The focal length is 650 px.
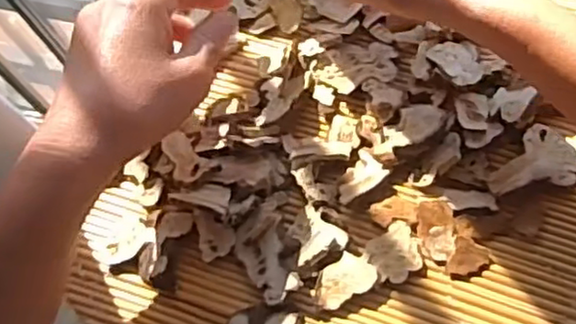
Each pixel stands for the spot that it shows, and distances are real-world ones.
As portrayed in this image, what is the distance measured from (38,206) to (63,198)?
0.011 metres

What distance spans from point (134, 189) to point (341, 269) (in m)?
0.135

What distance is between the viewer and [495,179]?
0.346m

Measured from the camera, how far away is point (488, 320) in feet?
1.059

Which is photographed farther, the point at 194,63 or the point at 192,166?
the point at 192,166

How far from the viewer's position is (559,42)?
0.268m

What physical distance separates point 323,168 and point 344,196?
1.01 inches

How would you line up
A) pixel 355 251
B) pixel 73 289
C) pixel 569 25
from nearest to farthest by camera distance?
pixel 569 25 → pixel 355 251 → pixel 73 289

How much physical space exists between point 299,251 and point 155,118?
101mm

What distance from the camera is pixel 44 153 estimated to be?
0.296 meters

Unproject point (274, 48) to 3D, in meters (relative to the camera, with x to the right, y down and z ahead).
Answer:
(-0.008, -0.075, 0.433)

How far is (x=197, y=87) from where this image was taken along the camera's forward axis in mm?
334

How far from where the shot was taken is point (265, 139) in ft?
1.288

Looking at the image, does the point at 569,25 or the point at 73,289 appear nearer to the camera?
the point at 569,25

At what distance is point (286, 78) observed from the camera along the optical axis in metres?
0.405

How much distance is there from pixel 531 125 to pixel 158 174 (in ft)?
0.724

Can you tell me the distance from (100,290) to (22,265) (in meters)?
0.087

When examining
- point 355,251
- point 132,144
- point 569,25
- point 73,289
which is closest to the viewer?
point 569,25

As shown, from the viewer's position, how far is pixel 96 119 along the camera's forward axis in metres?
0.306

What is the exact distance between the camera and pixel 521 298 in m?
0.324

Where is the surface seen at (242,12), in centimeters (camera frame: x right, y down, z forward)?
(-3.0, -10.5, 46.0)

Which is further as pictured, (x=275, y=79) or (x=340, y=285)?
(x=275, y=79)

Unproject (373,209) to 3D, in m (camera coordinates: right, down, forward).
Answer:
(0.048, 0.027, 0.360)
